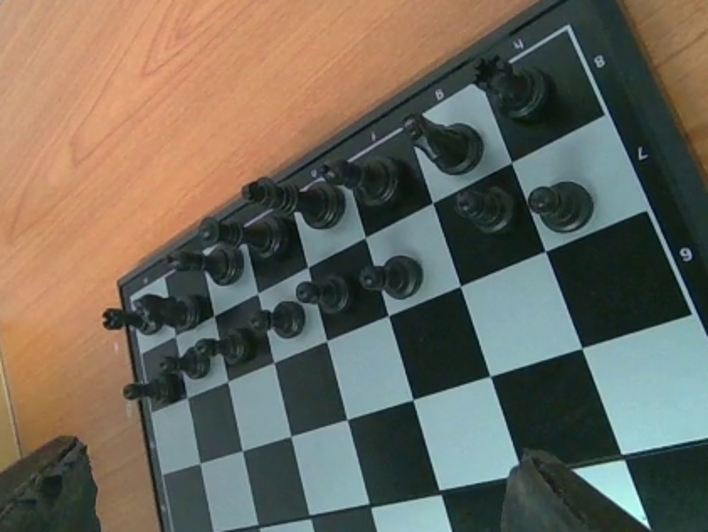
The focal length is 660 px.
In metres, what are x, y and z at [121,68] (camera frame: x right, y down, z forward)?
(-0.147, -0.125, 0.402)

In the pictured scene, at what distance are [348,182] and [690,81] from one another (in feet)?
0.359

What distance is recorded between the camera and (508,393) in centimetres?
21.8

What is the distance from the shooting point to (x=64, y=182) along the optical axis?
0.439m

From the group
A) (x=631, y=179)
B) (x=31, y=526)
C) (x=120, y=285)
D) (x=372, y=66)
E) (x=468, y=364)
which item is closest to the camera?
(x=31, y=526)

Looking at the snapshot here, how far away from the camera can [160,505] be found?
12.92 inches

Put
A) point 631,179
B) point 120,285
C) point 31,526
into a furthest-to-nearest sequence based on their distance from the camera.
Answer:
point 120,285 > point 631,179 > point 31,526

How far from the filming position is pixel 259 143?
1.050 ft

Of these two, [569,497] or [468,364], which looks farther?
[468,364]

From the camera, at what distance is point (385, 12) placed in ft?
0.906

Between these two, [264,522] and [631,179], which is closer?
[631,179]

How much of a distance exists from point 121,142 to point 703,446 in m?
0.343

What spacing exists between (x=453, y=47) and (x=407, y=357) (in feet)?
0.391

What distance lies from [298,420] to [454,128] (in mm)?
132

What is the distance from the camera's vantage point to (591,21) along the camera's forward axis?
0.680ft

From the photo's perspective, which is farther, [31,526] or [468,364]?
[468,364]

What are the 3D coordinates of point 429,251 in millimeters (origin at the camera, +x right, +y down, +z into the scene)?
(26, -5, 238)

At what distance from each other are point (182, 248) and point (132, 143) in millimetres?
101

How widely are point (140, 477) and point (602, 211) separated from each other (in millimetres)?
289

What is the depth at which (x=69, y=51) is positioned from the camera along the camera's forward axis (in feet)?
1.463

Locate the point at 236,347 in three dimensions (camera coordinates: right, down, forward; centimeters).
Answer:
(-5.2, 3.6, 28.9)

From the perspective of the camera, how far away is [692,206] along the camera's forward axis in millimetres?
189

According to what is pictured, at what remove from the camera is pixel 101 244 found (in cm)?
40.5
